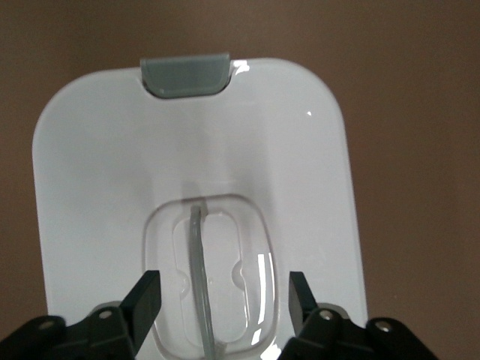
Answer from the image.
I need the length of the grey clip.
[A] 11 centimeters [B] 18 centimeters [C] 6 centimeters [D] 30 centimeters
[C] 6 centimeters
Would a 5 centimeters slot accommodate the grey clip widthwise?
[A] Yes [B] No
[A] Yes
